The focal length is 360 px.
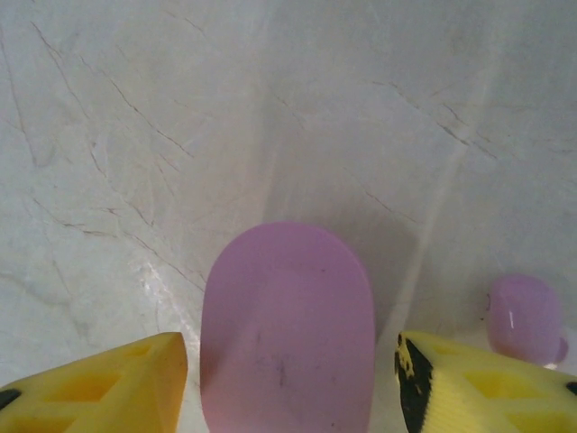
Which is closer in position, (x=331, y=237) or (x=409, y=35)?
(x=331, y=237)

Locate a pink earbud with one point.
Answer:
(527, 320)

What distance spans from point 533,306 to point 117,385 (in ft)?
0.295

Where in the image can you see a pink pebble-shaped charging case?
(288, 334)

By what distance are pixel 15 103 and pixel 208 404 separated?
0.437 ft

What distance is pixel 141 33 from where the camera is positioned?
124 mm

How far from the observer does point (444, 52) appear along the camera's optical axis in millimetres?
100

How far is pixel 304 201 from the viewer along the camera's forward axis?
10.6 centimetres

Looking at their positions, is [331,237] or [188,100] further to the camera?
[188,100]

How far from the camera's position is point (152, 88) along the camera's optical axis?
0.121 m

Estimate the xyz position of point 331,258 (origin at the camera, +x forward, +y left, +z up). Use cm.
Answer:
(7.7, -1.0, -0.9)

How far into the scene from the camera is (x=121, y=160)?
4.78 inches

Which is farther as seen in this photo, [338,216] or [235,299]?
[338,216]

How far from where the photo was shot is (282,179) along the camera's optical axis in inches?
4.24

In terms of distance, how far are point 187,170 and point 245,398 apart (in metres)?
0.071

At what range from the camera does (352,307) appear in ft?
0.245

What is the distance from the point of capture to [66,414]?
57 millimetres

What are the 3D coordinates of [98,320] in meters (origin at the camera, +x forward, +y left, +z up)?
(0.118, 0.062, -0.035)
